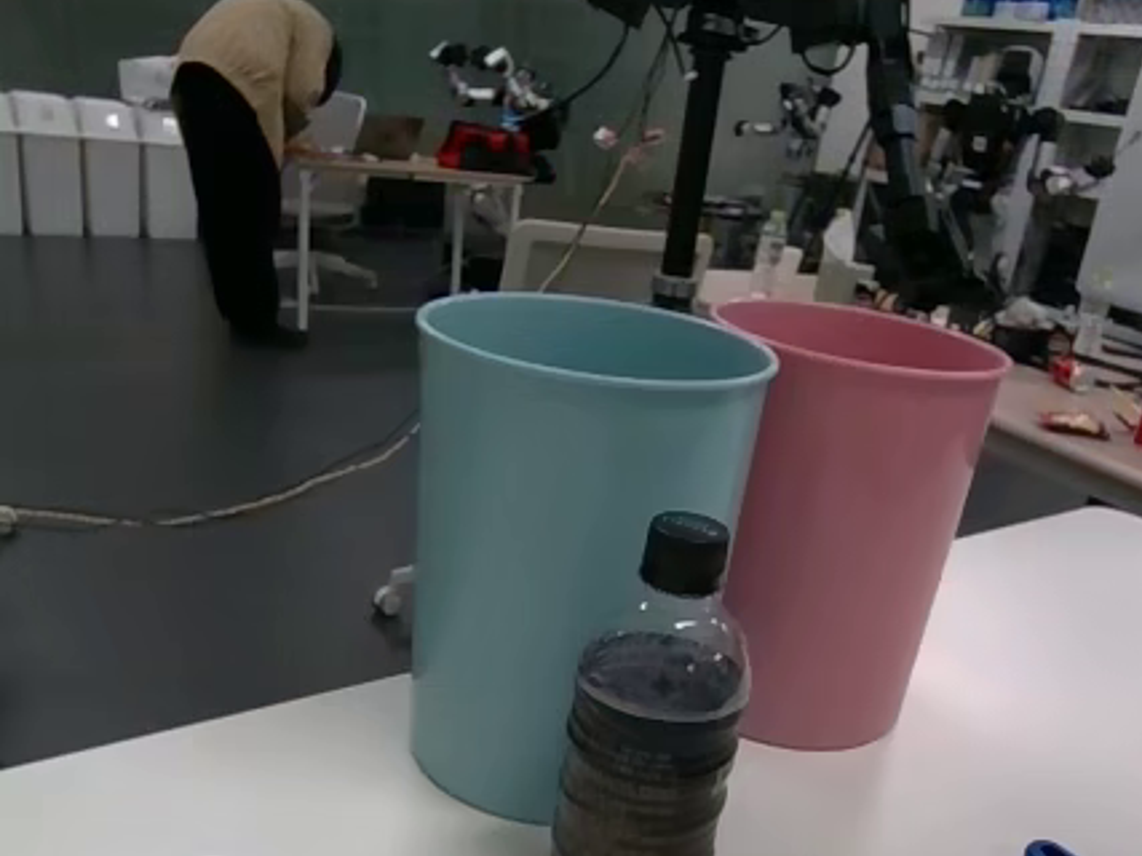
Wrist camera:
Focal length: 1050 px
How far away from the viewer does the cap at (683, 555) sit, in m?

It's 0.376 m away.

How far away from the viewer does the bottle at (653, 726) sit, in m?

It's 0.384 m away.

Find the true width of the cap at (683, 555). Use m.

That'd be about 0.029 m.

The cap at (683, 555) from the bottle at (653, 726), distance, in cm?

6.4 cm

